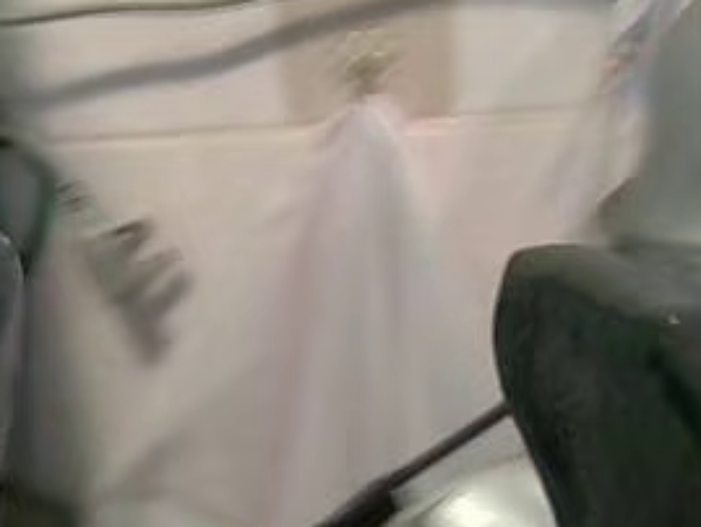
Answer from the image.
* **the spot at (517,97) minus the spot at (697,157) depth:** 244 mm
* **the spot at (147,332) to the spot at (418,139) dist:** 183 mm
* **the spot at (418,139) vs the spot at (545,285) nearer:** the spot at (545,285)
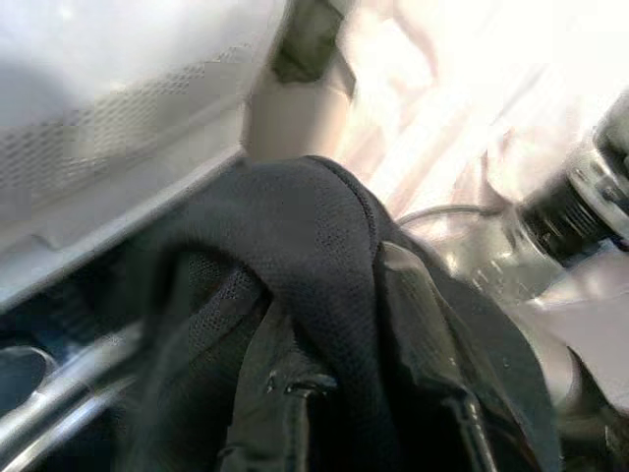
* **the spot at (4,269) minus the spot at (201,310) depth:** 175 mm
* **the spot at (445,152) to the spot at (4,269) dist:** 358 mm
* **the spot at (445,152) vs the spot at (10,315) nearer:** the spot at (10,315)
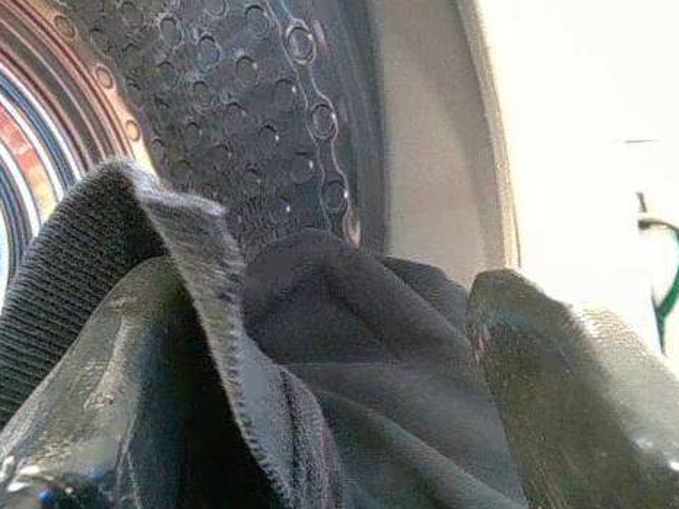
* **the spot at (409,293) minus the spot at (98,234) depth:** 78 mm
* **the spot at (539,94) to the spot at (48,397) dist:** 243 mm
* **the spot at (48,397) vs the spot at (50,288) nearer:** the spot at (48,397)
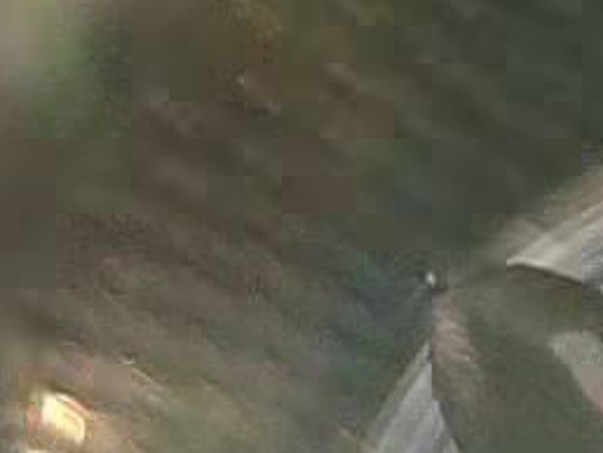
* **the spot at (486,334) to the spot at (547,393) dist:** 7 mm
